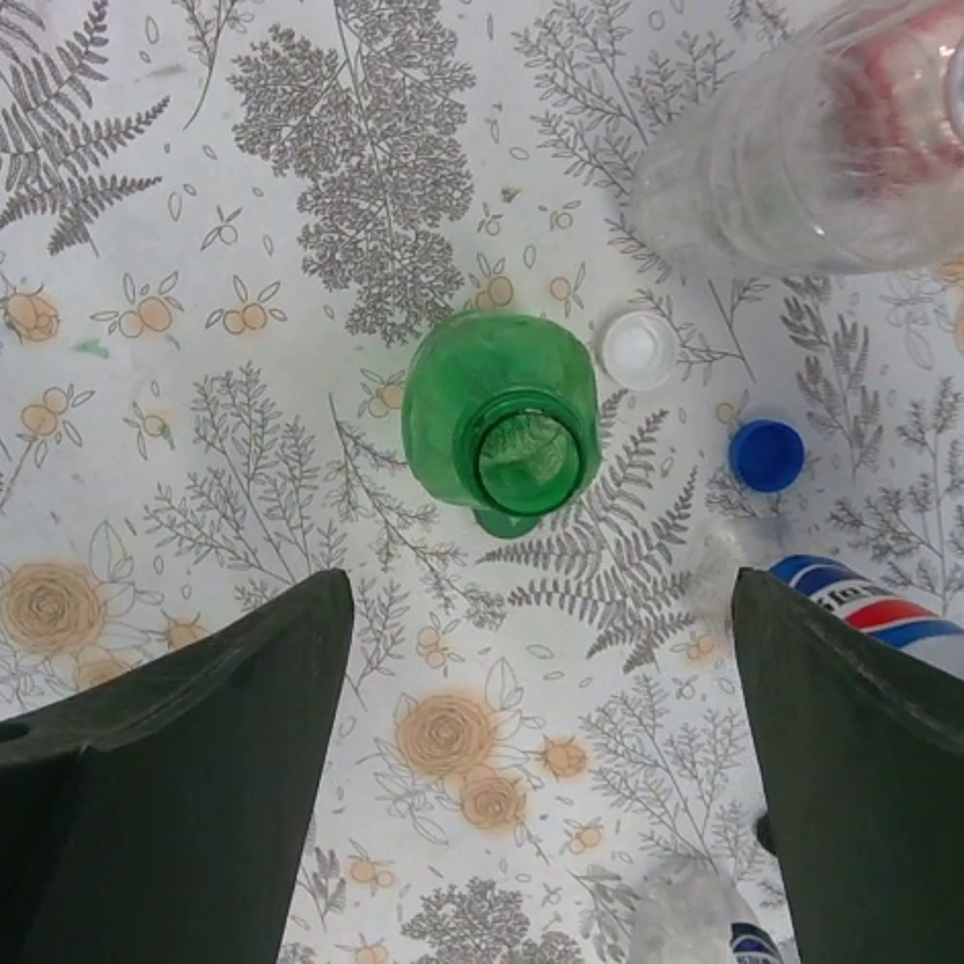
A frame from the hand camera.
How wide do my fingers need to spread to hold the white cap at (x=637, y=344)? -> 3.3 cm.
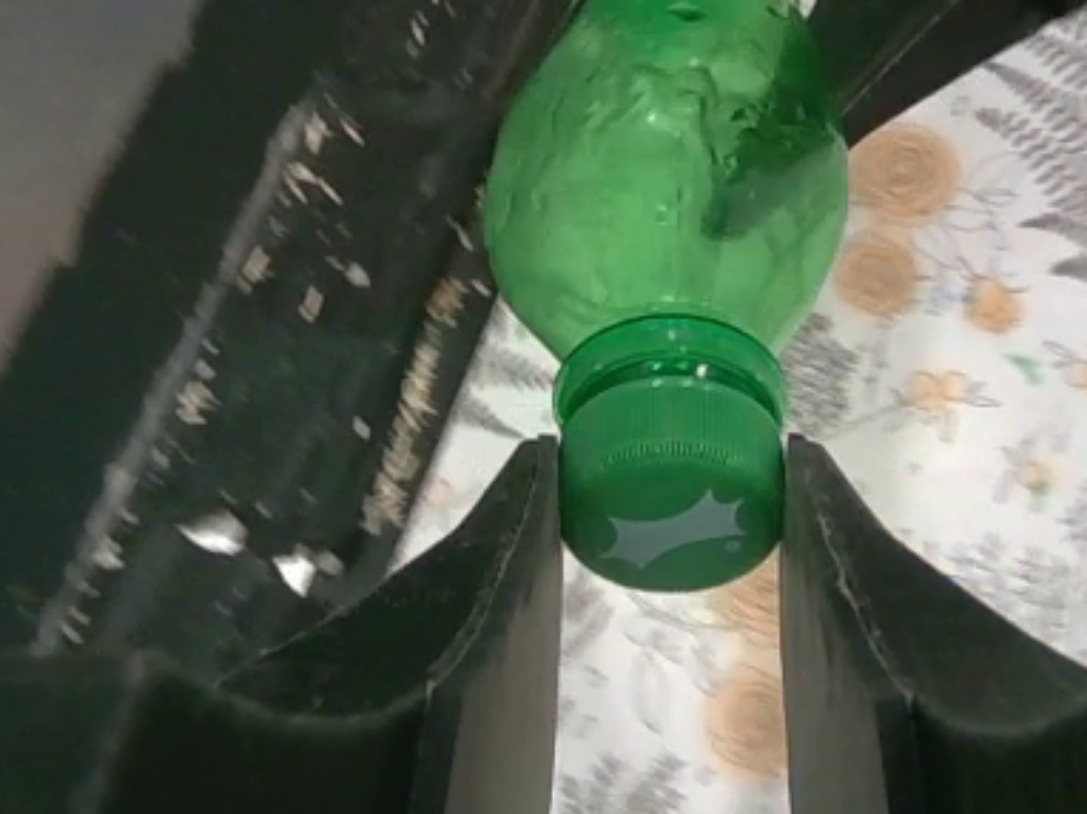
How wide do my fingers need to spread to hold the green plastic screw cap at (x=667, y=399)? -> 2.8 cm.
